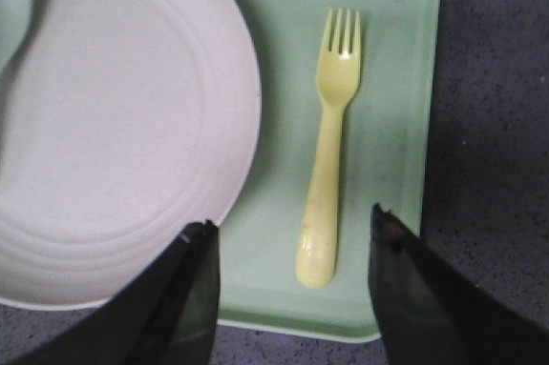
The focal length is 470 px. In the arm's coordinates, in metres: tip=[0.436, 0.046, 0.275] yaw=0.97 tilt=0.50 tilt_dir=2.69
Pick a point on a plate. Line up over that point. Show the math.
Plate: pixel (127, 112)
Where the gripper would land: (315, 216)
Error right in the image: about -0.109 m
Error up in the image: about 0.062 m
Image right, in the arm's axes = (cos(yaw), sin(yaw)) = (cos(0.97), sin(0.97)) = (0.565, 0.825)
Image up, in the arm's axes = (-sin(yaw), cos(yaw)) = (-0.825, 0.565)
Move = error right * image right + error up * image up = -0.109 * (0.565, 0.825) + 0.062 * (-0.825, 0.565) = (-0.113, -0.055) m
Goal = tip + move = (0.436, 0.046) + (-0.113, -0.055) = (0.323, -0.009) m
Distance to move = sqrt((-0.113)^2 + (-0.055)^2) = 0.126 m
Lined up to begin with (within 0.02 m)? 0.126 >= 0.02, so no
